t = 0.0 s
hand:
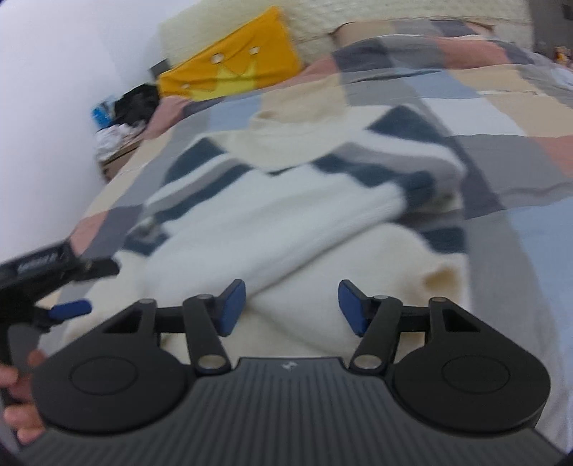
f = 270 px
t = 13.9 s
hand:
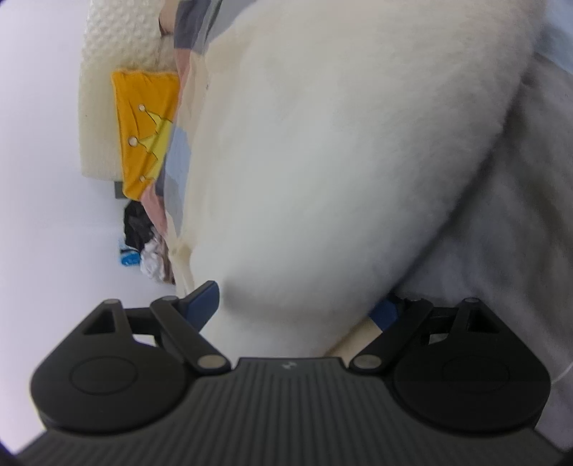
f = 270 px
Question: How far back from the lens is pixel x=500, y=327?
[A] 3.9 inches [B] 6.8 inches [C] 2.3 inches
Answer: [C] 2.3 inches

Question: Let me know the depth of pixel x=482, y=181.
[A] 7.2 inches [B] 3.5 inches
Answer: [B] 3.5 inches

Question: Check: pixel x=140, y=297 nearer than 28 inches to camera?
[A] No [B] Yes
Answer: [A] No

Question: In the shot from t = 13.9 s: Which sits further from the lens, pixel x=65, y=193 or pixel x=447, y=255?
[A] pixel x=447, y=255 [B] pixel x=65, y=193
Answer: [B] pixel x=65, y=193

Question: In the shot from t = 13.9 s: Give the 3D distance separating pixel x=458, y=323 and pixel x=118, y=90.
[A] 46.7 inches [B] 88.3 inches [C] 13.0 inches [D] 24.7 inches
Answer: [A] 46.7 inches

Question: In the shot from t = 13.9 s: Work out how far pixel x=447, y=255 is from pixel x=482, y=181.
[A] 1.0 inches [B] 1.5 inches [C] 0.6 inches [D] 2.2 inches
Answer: [B] 1.5 inches

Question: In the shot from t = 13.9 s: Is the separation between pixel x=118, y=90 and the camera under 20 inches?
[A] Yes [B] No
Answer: [B] No

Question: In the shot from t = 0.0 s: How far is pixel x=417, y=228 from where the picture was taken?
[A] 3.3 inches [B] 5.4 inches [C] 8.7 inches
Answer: [C] 8.7 inches

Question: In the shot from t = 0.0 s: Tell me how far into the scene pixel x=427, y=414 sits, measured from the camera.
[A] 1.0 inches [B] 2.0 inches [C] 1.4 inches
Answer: [C] 1.4 inches

